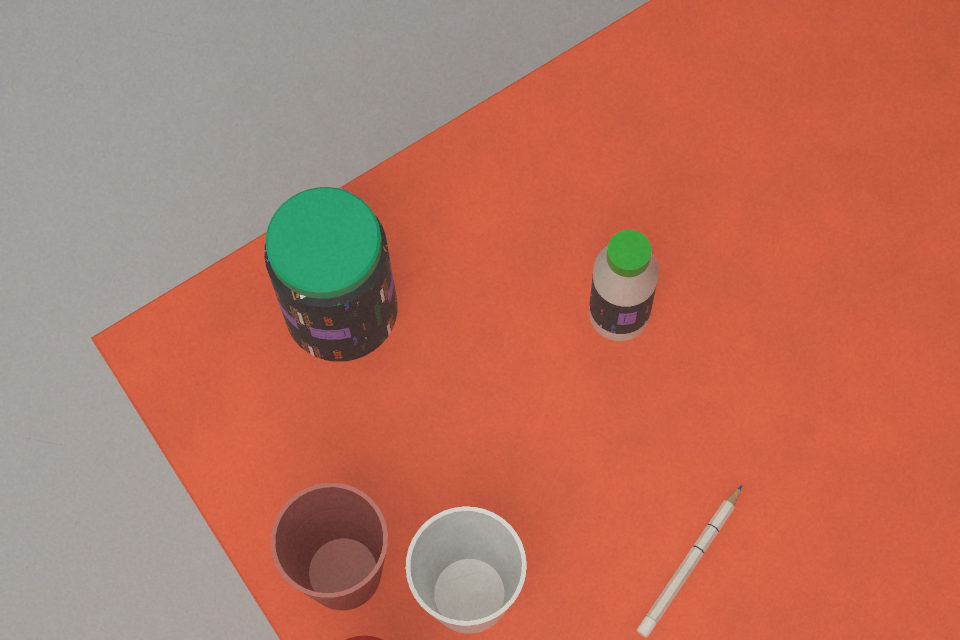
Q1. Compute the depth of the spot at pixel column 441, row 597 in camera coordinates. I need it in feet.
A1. 3.9 feet

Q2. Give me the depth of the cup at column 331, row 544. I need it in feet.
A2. 4.0 feet

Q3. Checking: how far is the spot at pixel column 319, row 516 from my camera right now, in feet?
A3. 3.8 feet

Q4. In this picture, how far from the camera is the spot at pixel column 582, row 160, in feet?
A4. 4.3 feet

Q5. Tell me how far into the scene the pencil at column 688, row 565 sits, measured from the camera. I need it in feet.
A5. 3.9 feet

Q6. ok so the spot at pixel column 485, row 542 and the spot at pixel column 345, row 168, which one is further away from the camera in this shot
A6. the spot at pixel column 345, row 168

